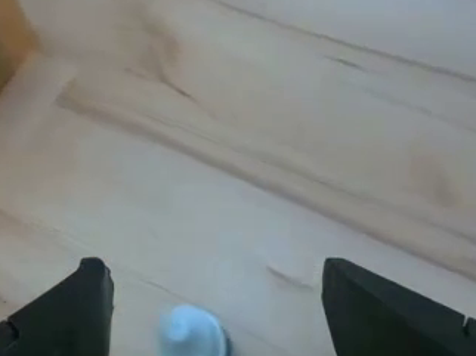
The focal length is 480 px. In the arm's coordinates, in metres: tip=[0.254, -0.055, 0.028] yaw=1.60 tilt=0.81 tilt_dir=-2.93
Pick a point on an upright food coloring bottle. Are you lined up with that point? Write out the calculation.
Upright food coloring bottle: pixel (194, 343)
Going straight down, the gripper lands at: (234, 315)
Gap right in the image ≈ -0.006 m
Gap up in the image ≈ -0.015 m
Image right, in the arm's axes = (cos(yaw), sin(yaw)) = (cos(1.60), sin(1.60)) = (-0.029, 1.000)
Image up, in the arm's axes = (-sin(yaw), cos(yaw)) = (-1.000, -0.029)
Move = gap right * image right + gap up * image up = -0.006 * (-0.029, 1.000) + (-0.015) * (-1.000, -0.029) = (0.015, -0.006) m
New position = tip + move = (0.254, -0.055) + (0.015, -0.006) = (0.269, -0.061) m
Distance to move = sqrt(0.015^2 + (-0.006)^2) = 0.016 m
Lined up (within 0.02 m)? 0.016 < 0.02, so yes
